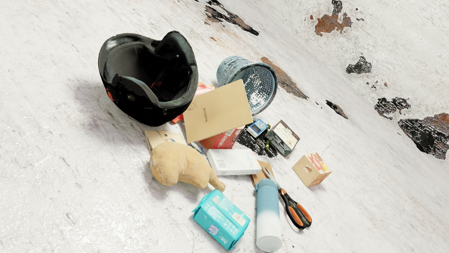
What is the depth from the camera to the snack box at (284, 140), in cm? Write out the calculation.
Edges: (270, 128), (292, 151)
Actual size across the line of sight ~ 12.2 cm
Size in the image = sqrt((292 - 270)**2 + (151 - 128)**2) = 32 px
Focal length ~ 320 px
Distance = focal length * actual size / size in the image = 320 * 12.2 / 32 = 122.0 cm
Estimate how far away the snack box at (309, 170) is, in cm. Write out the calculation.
Edges: (301, 157), (321, 181)
Actual size across the line of sight ~ 11.6 cm
Size in the image = sqrt((321 - 301)**2 + (181 - 157)**2) = 31 px
Distance = focal length * actual size / size in the image = 320 * 11.6 / 31 = 119.7 cm
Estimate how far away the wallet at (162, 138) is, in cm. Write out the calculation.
Edges: (147, 142), (182, 136)
Actual size across the line of sight ~ 9.9 cm
Size in the image = sqrt((182 - 147)**2 + (142 - 136)**2) = 36 px
Distance = focal length * actual size / size in the image = 320 * 9.9 / 36 = 88.0 cm
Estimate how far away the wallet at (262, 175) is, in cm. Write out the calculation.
Edges: (250, 176), (270, 165)
Actual size across the line of sight ~ 7.7 cm
Size in the image = sqrt((270 - 250)**2 + (176 - 165)**2) = 23 px
Distance = focal length * actual size / size in the image = 320 * 7.7 / 23 = 107.1 cm
